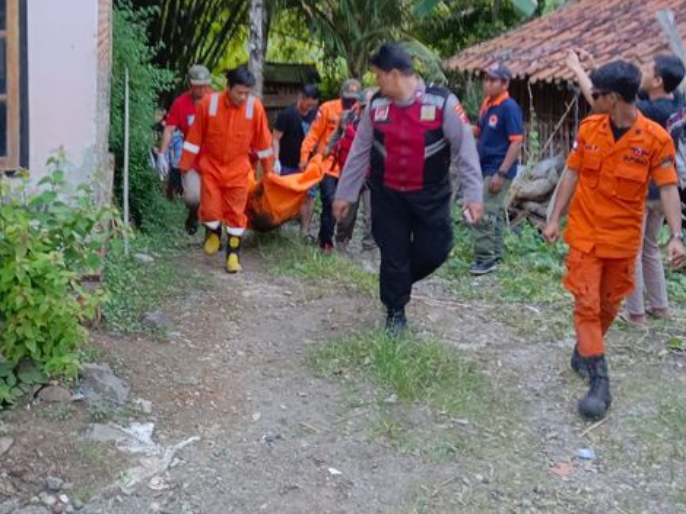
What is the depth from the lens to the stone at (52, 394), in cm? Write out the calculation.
Opposite edges: (37, 395), (72, 395)
Actual size parallel to the image plane ≈ 16.3 cm
Size in pixels = 72 - 37 = 35 px
Focal length ≈ 850 px
Depth = focal length × actual size / size in pixels = 850 × 16.3 / 35 = 395.9 cm
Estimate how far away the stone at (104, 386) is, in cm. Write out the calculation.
Opposite edges: (80, 386), (128, 386)
Actual size parallel to the image plane ≈ 23.4 cm
Size in pixels = 128 - 80 = 48 px
Depth = focal length × actual size / size in pixels = 850 × 23.4 / 48 = 414.4 cm
